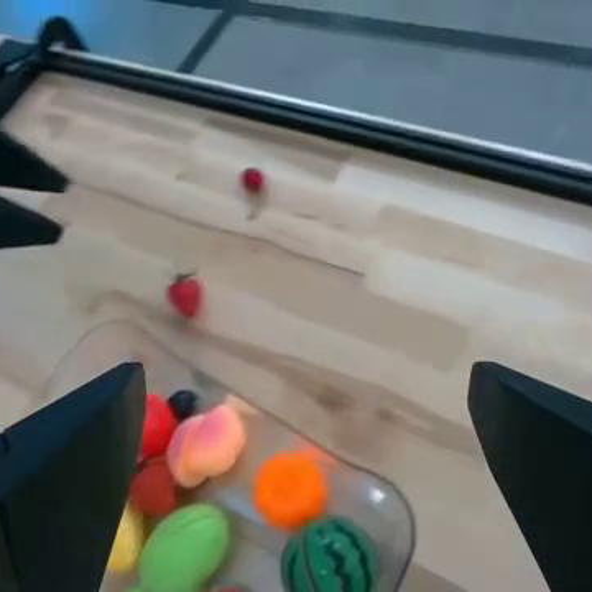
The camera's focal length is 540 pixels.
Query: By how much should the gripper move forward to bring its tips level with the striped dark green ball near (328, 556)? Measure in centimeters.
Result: ~14.9 cm
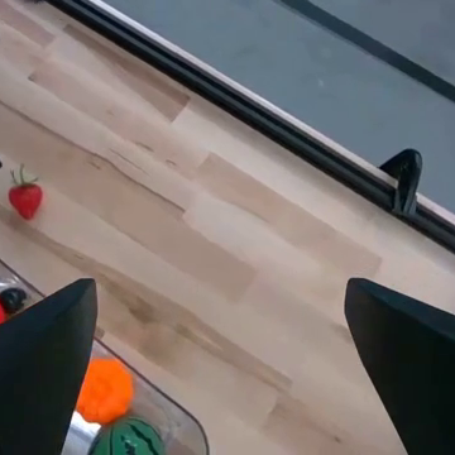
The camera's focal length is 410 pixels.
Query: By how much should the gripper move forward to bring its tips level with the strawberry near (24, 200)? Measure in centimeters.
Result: ~28.3 cm
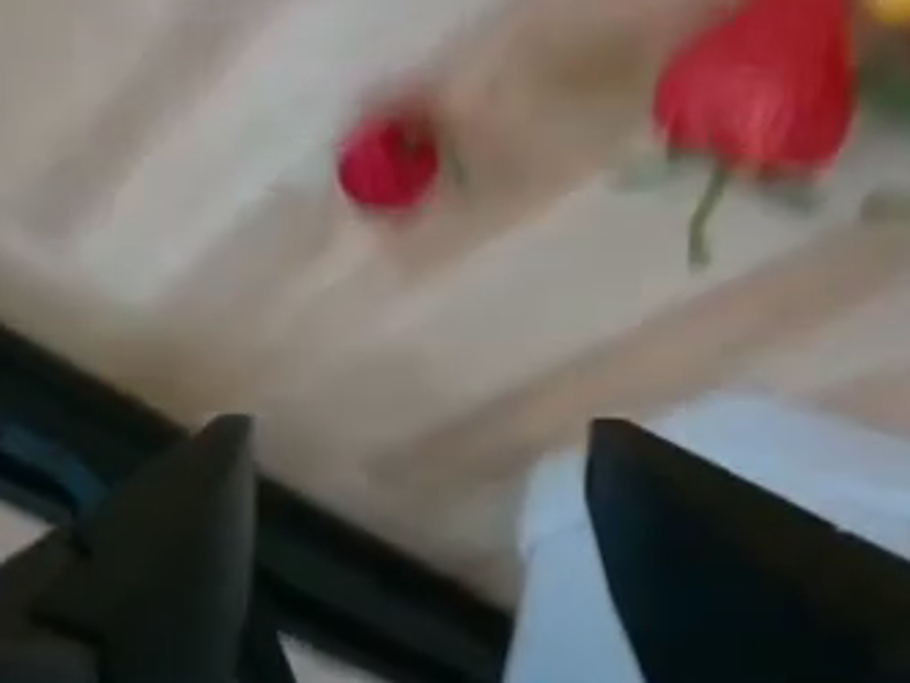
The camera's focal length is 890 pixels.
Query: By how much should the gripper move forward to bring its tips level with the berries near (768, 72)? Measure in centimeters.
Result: ~5.1 cm
